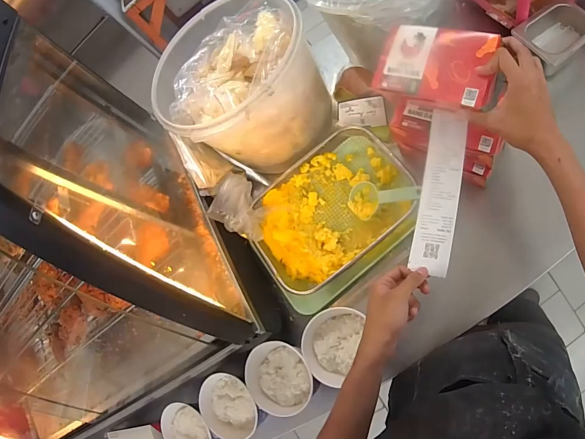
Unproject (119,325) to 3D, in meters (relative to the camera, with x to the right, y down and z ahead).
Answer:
(-0.347, 0.208, 0.673)

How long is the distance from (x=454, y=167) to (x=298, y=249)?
293mm

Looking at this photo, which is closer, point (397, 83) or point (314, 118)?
point (397, 83)

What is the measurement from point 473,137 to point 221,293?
45.8cm

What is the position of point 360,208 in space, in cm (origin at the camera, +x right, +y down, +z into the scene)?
(11.6, -1.9, 64.2)

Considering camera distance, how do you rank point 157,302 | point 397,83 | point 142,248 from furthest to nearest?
point 142,248
point 397,83
point 157,302

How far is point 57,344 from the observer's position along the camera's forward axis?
2.101 ft

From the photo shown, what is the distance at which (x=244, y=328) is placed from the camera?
55.4cm

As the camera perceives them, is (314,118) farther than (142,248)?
Yes

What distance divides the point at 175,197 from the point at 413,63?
46.9 centimetres

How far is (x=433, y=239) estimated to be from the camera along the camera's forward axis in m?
0.496

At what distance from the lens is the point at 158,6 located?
1.359 meters

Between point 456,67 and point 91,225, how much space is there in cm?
55.4

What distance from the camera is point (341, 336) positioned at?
596mm

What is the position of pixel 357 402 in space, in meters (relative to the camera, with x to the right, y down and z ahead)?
(0.075, 0.229, 0.427)

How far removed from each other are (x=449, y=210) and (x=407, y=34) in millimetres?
262

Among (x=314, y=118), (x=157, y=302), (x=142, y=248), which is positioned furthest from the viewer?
(x=314, y=118)

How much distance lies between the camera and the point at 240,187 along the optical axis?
66.0 cm

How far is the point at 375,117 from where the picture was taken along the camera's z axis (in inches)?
26.55

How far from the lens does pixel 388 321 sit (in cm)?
45.0

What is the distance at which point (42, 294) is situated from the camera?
514 mm

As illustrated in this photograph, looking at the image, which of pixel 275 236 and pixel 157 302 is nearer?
pixel 157 302

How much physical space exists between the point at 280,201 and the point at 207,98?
22.9 cm
